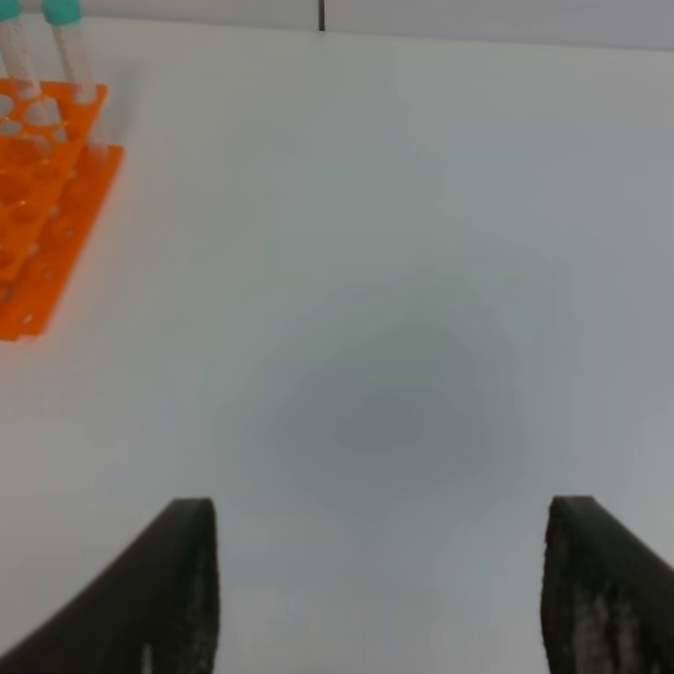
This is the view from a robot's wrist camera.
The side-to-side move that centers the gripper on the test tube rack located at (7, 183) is 17.8 centimetres left.
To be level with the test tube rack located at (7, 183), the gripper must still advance 36.6 centimetres.
